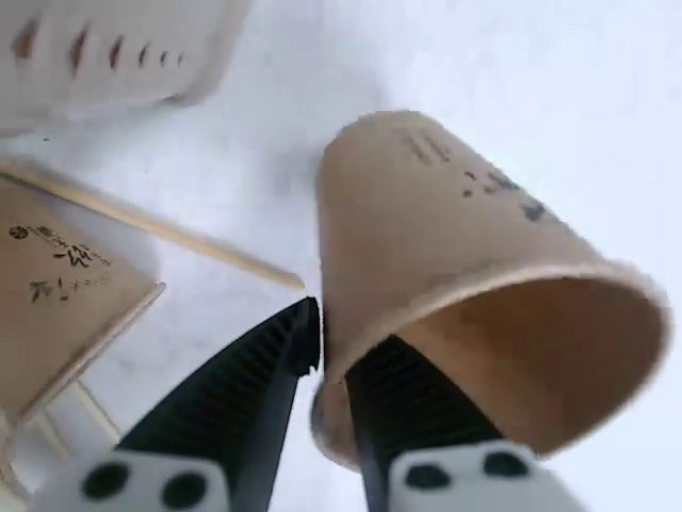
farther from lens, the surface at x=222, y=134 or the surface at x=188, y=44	surface at x=222, y=134
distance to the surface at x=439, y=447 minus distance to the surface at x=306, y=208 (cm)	-12.4
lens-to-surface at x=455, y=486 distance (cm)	7.3
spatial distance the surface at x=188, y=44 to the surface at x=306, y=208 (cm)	8.3
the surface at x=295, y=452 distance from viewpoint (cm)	26.2
